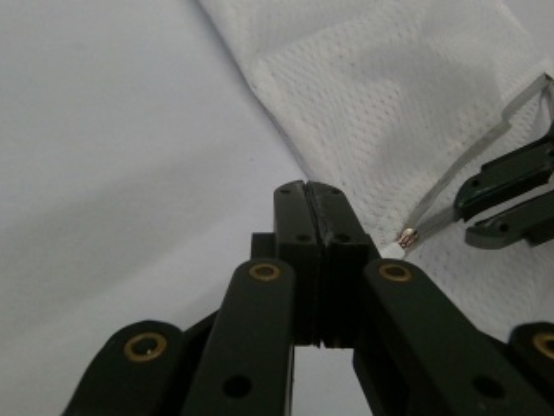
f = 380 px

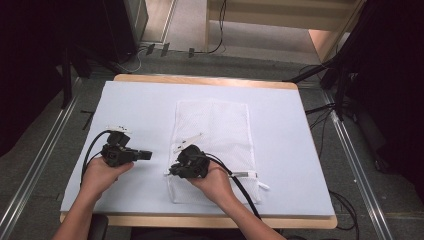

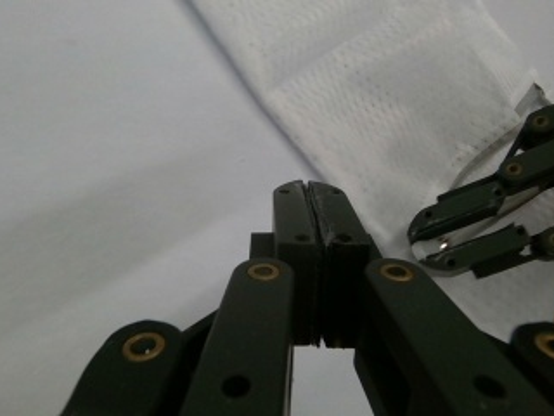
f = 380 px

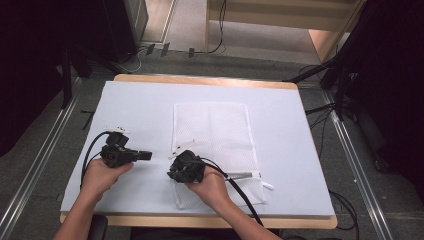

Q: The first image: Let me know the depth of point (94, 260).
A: 12.9 cm
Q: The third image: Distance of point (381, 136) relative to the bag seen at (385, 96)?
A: 2.8 cm
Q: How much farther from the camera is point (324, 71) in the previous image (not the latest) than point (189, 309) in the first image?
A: 6.8 cm
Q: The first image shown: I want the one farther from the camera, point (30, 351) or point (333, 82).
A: point (333, 82)
